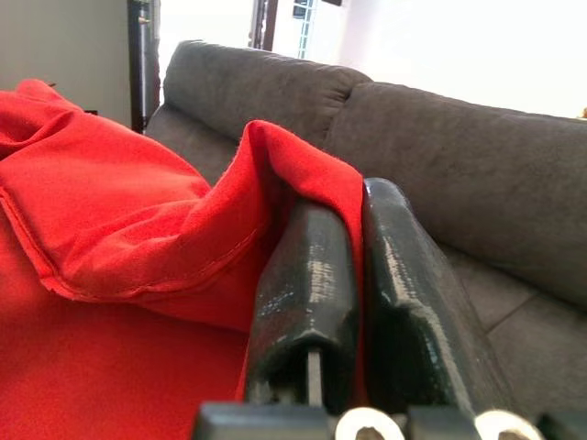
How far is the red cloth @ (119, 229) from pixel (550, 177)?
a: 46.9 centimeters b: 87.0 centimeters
a
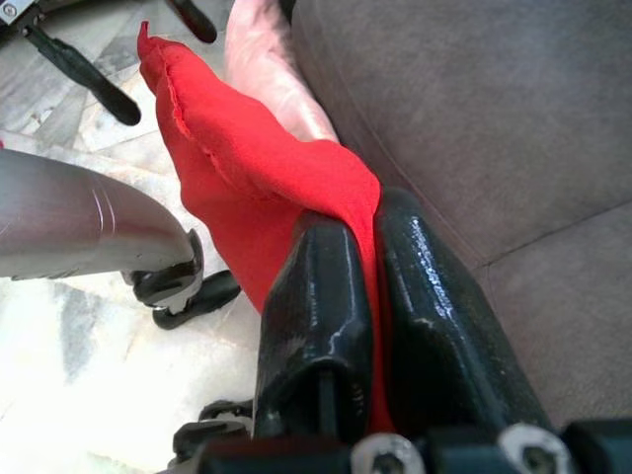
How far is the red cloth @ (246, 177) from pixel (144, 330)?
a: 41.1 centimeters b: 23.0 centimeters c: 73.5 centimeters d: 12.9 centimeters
c
